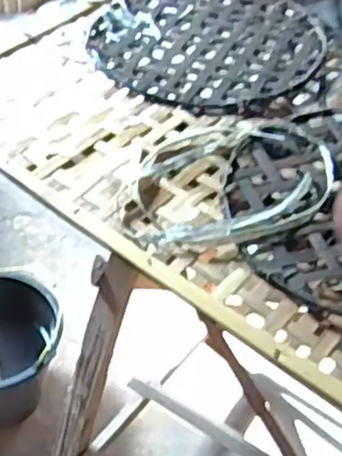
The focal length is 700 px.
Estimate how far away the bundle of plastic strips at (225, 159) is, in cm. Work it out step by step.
Opposite edges: (124, 203), (335, 178)
Physical size ≈ 27.6 cm
Size in pixels = √((335 − 124)² + (203 − 178)²) = 212 px
Depth = focal length × physical size ÷ size in pixels = 700 × 27.6 ÷ 212 = 91.1 cm
